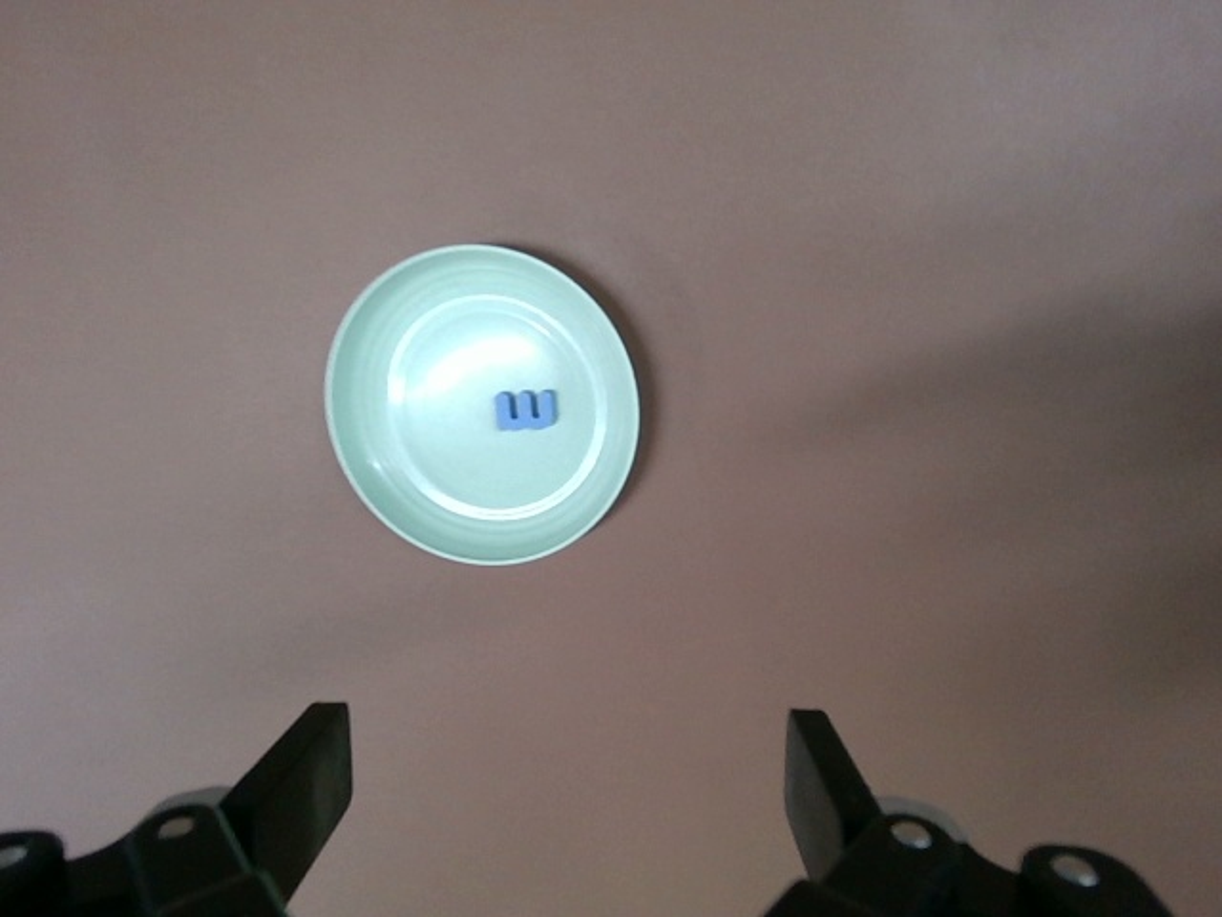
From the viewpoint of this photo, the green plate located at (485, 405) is 48 centimetres away.
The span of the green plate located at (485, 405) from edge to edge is 20 centimetres.
